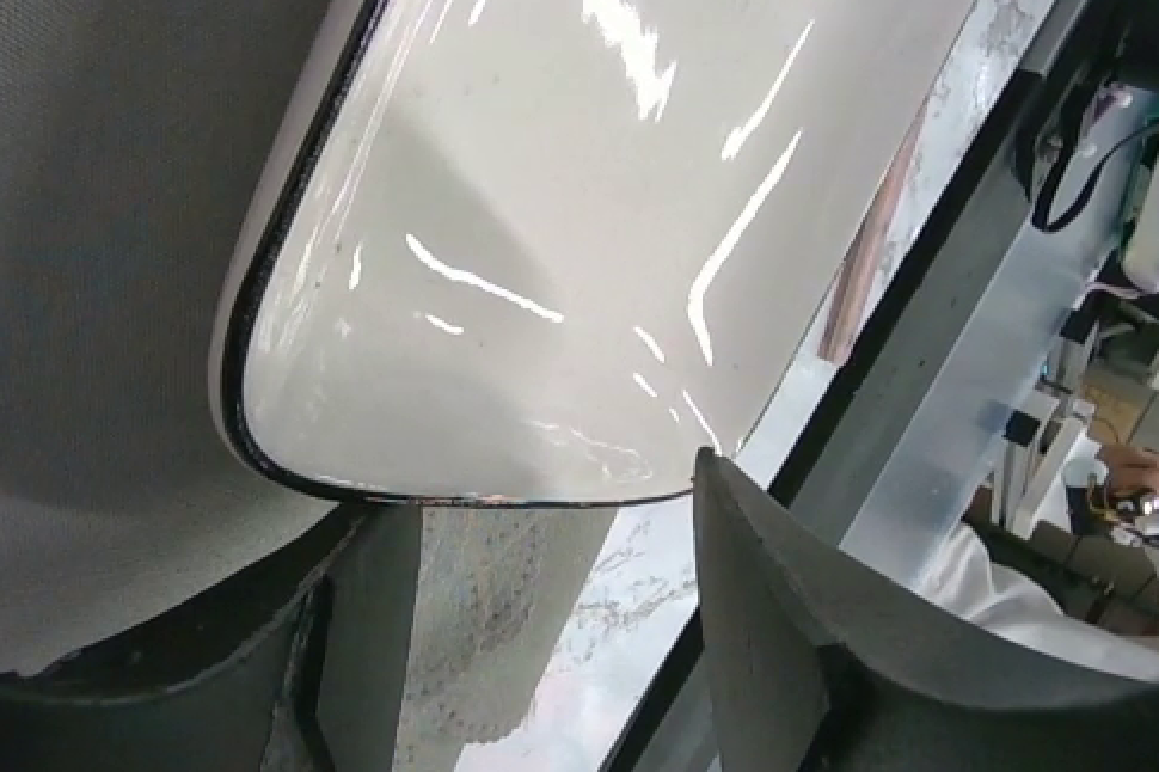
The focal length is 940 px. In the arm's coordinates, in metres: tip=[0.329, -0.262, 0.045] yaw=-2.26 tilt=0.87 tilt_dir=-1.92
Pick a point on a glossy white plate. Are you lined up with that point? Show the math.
Glossy white plate: at (641, 27)
Where the gripper would land if lowered straight down: (437, 406)
Gap right in the image ≈ 0.059 m
Gap up in the image ≈ 0.053 m
Image right, in the arm's axes = (cos(yaw), sin(yaw)) = (cos(-2.26), sin(-2.26)) = (-0.636, -0.772)
Image up, in the arm's axes = (-sin(yaw), cos(yaw)) = (0.772, -0.636)
Move = gap right × image right + gap up × image up = 0.059 × (-0.636, -0.772) + 0.053 × (0.772, -0.636) = (0.003, -0.079) m
Goal = tip + move = (0.329, -0.262) + (0.003, -0.079) = (0.332, -0.341) m
Distance to move = √(0.003² + (-0.079)²) = 0.079 m
Lined up (within 0.02 m)? 0.079 ≥ 0.02, so no
